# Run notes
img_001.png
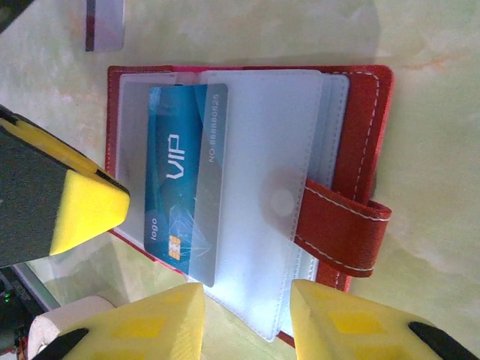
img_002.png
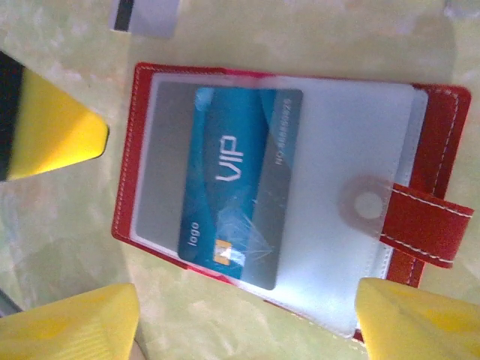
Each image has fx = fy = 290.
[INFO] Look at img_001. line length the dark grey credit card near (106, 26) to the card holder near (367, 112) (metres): 0.178
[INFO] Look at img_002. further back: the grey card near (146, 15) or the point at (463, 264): grey card near (146, 15)
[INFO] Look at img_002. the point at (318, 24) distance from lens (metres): 0.127
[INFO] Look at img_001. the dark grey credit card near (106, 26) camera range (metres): 0.186
